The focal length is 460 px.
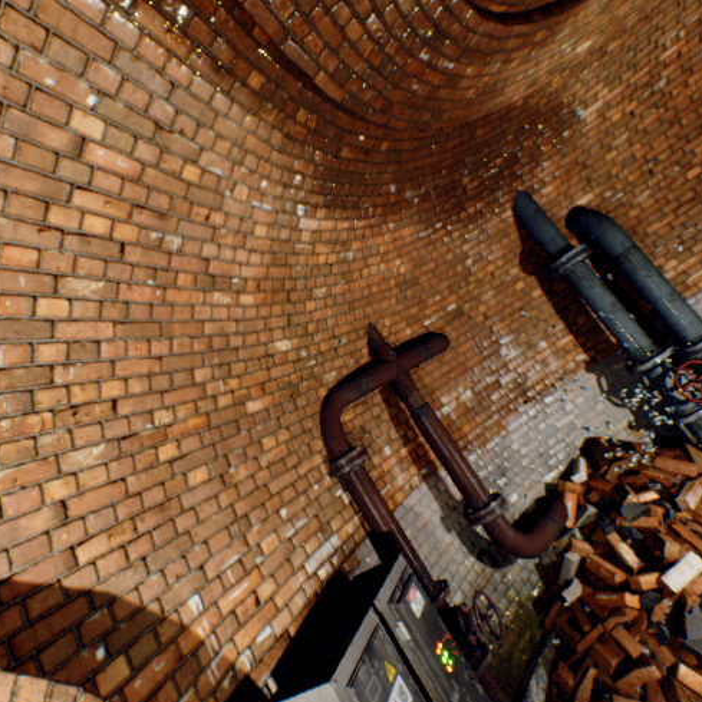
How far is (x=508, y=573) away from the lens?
178 inches

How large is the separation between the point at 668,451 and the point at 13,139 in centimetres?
590

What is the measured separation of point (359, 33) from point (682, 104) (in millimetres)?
4553

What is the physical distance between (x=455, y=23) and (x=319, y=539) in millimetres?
3387

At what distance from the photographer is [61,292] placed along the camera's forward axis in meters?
1.81

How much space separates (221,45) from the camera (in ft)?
6.49

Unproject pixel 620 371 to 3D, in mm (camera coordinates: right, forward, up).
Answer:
(3105, 5621, -217)

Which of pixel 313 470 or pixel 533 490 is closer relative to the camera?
pixel 313 470

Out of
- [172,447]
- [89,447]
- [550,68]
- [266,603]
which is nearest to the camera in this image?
[89,447]

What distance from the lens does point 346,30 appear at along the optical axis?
7.33 feet

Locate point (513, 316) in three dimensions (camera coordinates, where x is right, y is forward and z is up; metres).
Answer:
(1.89, 5.59, 0.42)

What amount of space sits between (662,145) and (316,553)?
560 centimetres

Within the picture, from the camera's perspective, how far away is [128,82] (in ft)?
5.71

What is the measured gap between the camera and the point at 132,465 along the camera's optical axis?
2165 millimetres

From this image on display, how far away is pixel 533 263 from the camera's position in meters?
5.59

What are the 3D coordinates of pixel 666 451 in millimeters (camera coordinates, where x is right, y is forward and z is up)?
(3203, 5022, -1013)

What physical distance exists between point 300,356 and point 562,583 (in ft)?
10.7

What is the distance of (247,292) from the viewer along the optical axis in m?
3.06

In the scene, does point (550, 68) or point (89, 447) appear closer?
point (89, 447)

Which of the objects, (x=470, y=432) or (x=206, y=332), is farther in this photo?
(x=470, y=432)

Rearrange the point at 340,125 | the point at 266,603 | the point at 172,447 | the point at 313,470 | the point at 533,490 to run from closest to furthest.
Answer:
the point at 172,447, the point at 266,603, the point at 340,125, the point at 313,470, the point at 533,490

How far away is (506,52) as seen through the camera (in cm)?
328

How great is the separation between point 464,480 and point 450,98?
3.14 metres
